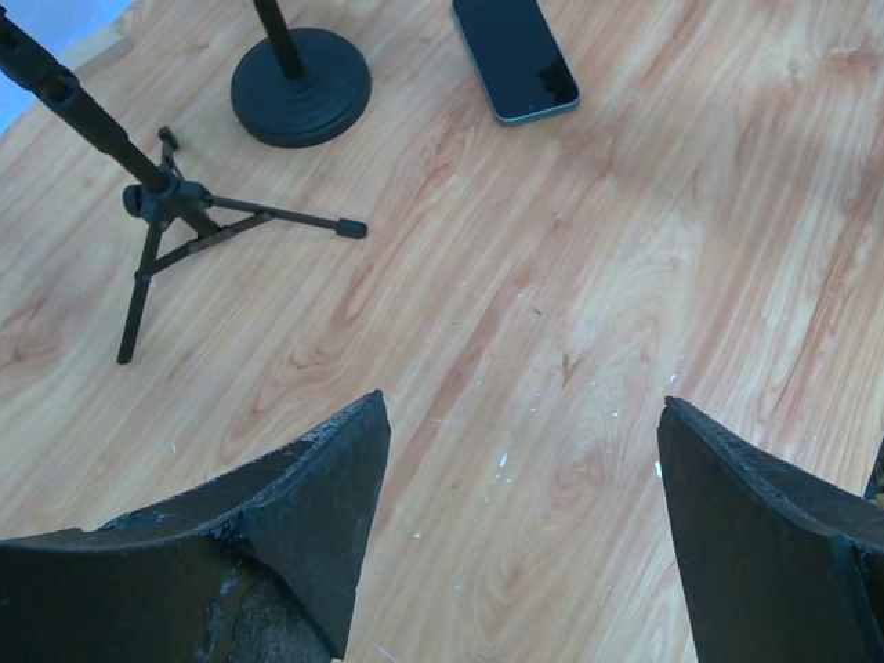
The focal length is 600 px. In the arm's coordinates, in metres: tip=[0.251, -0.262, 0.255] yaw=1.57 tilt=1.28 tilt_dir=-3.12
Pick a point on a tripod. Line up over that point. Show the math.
Tripod: at (166, 199)
Where the gripper would land: (548, 510)
Offset right in the image: about -0.237 m
Offset up in the image: about 0.178 m
Image right, in the arm's axes = (cos(yaw), sin(yaw)) = (cos(1.57), sin(1.57)) = (0.001, 1.000)
Image up, in the arm's axes = (-sin(yaw), cos(yaw)) = (-1.000, 0.001)
Move = offset right * image right + offset up * image up = -0.237 * (0.001, 1.000) + 0.178 * (-1.000, 0.001) = (-0.178, -0.237) m
Goal = tip + move = (0.251, -0.262) + (-0.178, -0.237) = (0.073, -0.499) m
Distance to move = sqrt((-0.178)^2 + (-0.237)^2) = 0.296 m
Lined up to begin with (within 0.02 m)? 0.296 >= 0.02, so no
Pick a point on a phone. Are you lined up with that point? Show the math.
Phone: at (524, 72)
Where the gripper would land: (548, 510)
Offset right in the image: about -0.018 m
Offset up in the image: about 0.340 m
Image right, in the arm's axes = (cos(yaw), sin(yaw)) = (cos(1.57), sin(1.57)) = (0.001, 1.000)
Image up, in the arm's axes = (-sin(yaw), cos(yaw)) = (-1.000, 0.001)
Move = offset right * image right + offset up * image up = -0.018 * (0.001, 1.000) + 0.340 * (-1.000, 0.001) = (-0.340, -0.018) m
Goal = tip + move = (0.251, -0.262) + (-0.340, -0.018) = (-0.089, -0.280) m
Distance to move = sqrt((-0.340)^2 + (-0.018)^2) = 0.340 m
Lined up (within 0.02 m)? 0.340 >= 0.02, so no
